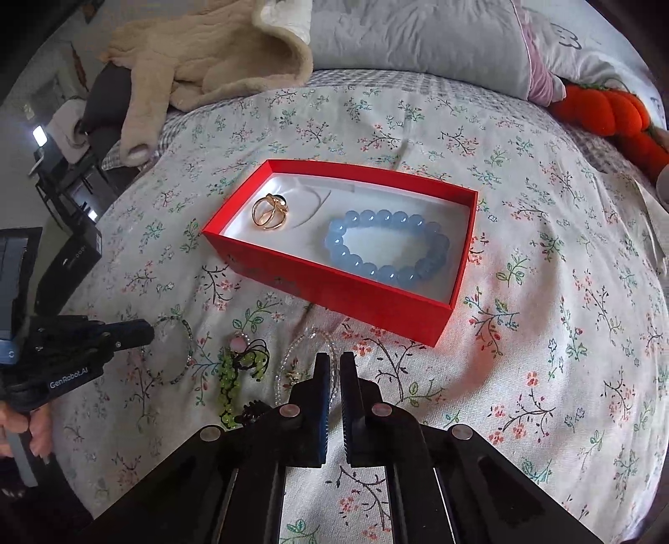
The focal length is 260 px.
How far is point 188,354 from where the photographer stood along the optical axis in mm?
179

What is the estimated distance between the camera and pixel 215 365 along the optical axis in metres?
0.17

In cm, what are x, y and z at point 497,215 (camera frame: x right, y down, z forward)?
(15.2, -7.4, 20.1)

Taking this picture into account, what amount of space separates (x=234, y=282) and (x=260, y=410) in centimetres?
11.4

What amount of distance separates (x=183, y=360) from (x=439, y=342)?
7.59 inches

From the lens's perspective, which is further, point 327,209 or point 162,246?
point 162,246

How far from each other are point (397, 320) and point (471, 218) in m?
0.08

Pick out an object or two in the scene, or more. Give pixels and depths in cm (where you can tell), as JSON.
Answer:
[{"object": "thin green-beaded bangle", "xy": [188, 334]}, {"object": "orange plush", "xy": [606, 112]}, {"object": "open red box", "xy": [334, 288], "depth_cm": 14.6}, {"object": "blue bead bracelet", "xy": [385, 245]}, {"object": "beige fleece garment", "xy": [208, 55]}, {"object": "clear bead bracelet", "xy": [292, 356]}]

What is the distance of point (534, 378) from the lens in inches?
5.00

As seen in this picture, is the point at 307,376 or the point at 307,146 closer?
the point at 307,376

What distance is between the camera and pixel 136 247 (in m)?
0.26

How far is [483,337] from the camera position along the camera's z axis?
0.502 ft

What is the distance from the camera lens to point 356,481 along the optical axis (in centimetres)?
11.9

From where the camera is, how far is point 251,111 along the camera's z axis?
0.38 metres

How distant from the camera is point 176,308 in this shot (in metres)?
0.20

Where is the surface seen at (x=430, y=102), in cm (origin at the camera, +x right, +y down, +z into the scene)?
(14.3, -29.2, 29.2)

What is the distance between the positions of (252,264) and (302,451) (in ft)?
0.47

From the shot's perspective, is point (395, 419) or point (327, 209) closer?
point (395, 419)
